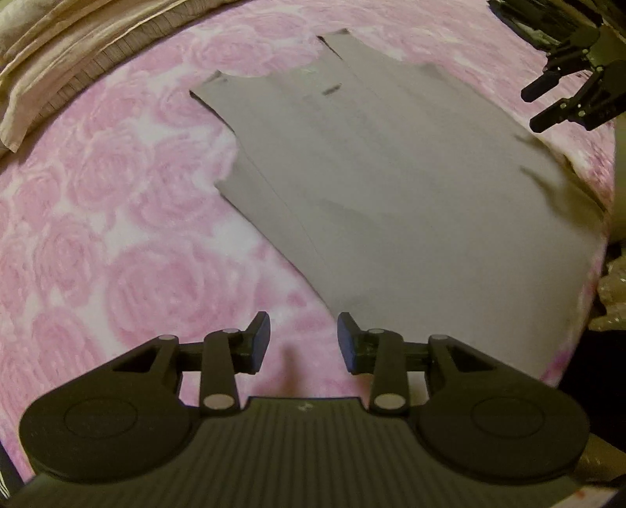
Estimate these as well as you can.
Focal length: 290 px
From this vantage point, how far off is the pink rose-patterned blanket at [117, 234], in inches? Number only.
10.5
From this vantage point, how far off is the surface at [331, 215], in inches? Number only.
10.4
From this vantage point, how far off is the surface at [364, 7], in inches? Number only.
17.1
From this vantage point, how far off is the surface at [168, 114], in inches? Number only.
12.8
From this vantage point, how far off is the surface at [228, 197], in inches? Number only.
10.8
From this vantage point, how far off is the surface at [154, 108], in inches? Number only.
13.1
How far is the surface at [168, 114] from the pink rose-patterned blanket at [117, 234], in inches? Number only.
6.8
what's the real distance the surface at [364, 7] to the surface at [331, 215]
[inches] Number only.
19.9
